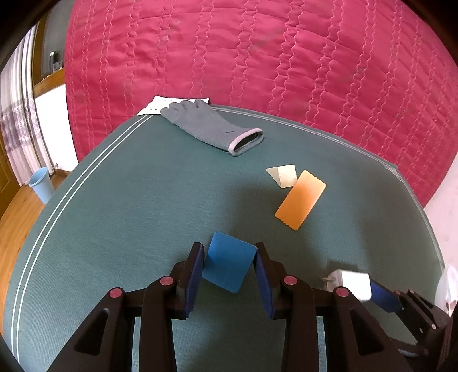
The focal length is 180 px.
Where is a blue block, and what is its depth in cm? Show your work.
Pixel: (229, 256)
Edges: (207, 254), (248, 271)
Size in the image = sqrt((248 - 207)^2 + (271 - 254)^2) = 44 px
Physical size: about 2.9 cm
Distance from the camera = focal length * physical size / size in the image = 180 * 2.9 / 44 = 11.9 cm
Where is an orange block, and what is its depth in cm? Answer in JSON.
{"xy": [304, 194], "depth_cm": 17.0}
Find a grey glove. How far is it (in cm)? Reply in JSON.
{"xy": [196, 118], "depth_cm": 27.4}
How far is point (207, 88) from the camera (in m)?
0.36
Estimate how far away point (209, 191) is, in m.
0.19
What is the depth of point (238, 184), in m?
0.21
